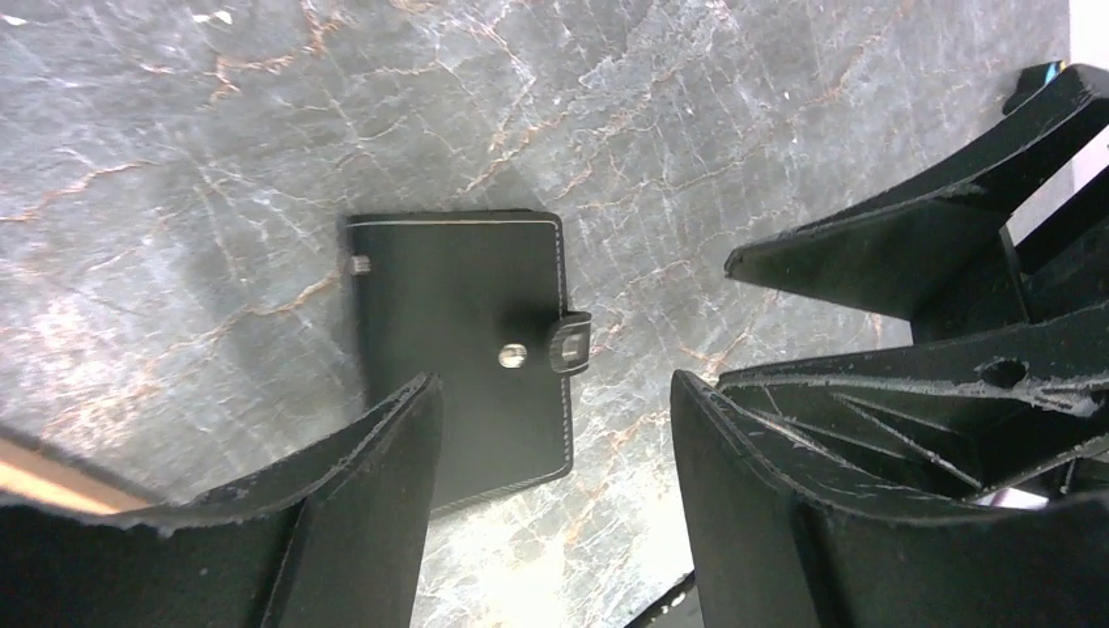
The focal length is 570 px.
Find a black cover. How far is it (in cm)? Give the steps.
Pixel: (459, 274)
Endpoints: (460, 213), (490, 496)
Apparent size = √((490 - 460)² + (496 - 213)²) = 285 px
Actual size ≈ 11.1 cm
Depth = focal length × actual size / apparent size = 570 × 11.1 / 285 = 22.2 cm
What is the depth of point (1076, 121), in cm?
15.9
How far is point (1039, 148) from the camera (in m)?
0.166
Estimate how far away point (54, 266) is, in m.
0.151
